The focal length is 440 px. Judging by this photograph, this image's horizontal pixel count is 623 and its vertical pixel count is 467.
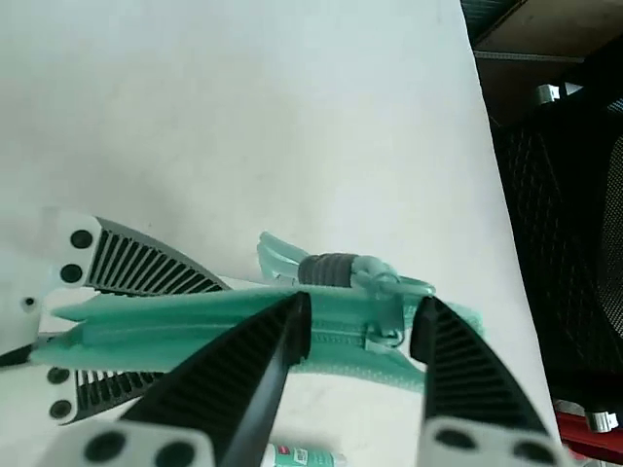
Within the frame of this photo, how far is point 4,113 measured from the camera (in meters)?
0.26

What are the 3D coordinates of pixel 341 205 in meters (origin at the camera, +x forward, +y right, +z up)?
(0.351, 0.016, 0.023)

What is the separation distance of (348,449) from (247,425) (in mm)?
295

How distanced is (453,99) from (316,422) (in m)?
0.30

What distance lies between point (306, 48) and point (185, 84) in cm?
10.0

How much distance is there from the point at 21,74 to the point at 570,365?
565mm

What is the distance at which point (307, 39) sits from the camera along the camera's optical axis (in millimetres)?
344

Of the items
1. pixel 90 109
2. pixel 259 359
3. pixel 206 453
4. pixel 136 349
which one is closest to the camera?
pixel 206 453

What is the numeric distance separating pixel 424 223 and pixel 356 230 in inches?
2.70

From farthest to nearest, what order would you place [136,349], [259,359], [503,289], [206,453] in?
[503,289] > [136,349] > [259,359] > [206,453]

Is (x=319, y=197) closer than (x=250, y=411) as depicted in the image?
No

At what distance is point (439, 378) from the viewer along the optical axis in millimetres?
93

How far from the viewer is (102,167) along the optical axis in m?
0.28

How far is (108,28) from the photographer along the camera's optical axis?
286mm

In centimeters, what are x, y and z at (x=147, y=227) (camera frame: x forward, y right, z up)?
(28.9, -11.4, 0.4)

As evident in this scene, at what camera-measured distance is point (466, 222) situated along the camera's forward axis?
404 millimetres

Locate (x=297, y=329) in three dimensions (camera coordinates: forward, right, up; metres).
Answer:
(0.120, -0.007, -0.026)

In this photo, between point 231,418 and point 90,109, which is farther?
point 90,109

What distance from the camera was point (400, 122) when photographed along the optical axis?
37.8 centimetres

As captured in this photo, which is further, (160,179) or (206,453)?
(160,179)

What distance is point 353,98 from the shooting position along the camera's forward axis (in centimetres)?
36.0

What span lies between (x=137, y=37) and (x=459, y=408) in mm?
303

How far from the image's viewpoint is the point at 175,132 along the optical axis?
30.0 centimetres
